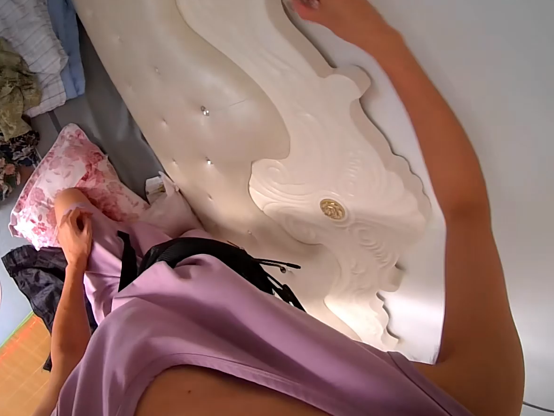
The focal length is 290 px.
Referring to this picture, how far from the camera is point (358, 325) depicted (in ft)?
3.02

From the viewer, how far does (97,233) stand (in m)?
0.53

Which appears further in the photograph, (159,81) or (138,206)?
(138,206)

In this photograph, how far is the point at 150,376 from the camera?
0.20 metres

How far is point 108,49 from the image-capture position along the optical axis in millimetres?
569

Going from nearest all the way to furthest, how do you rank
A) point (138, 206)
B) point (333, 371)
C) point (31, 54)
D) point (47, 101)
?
point (333, 371) → point (31, 54) → point (47, 101) → point (138, 206)

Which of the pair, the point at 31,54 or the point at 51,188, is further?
the point at 51,188

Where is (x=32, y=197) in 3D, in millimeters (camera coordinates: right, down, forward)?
(-642, -7, 565)

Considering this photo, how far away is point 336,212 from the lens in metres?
0.57

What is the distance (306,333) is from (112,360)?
161mm

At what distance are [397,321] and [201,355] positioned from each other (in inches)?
32.76

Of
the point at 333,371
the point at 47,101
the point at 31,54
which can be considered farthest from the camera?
the point at 47,101

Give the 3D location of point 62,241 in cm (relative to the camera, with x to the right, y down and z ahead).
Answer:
(-43.1, 8.2, 46.8)

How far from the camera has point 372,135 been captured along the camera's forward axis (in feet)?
1.39

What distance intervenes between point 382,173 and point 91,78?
78.3 centimetres

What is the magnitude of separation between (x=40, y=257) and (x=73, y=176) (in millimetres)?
294

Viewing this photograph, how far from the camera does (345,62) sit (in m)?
0.41

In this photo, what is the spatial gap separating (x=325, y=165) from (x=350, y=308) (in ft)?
1.79

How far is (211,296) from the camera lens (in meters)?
0.29

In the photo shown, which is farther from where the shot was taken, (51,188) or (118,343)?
(51,188)

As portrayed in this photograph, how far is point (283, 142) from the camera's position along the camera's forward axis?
0.52 meters

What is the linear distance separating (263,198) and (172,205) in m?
0.30

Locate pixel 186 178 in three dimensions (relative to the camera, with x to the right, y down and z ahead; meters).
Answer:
(-0.248, -0.079, 0.770)
